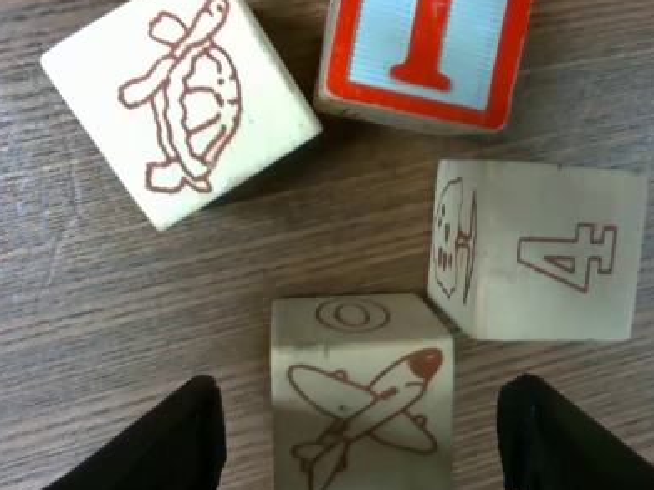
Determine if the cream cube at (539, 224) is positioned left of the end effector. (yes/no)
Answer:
no
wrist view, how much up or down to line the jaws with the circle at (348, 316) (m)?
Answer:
0.009 up
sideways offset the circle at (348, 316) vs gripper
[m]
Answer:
0.003 to the left
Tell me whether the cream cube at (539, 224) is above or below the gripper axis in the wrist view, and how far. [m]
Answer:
0.031 up
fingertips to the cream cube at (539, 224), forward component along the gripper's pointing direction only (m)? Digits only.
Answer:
0.009
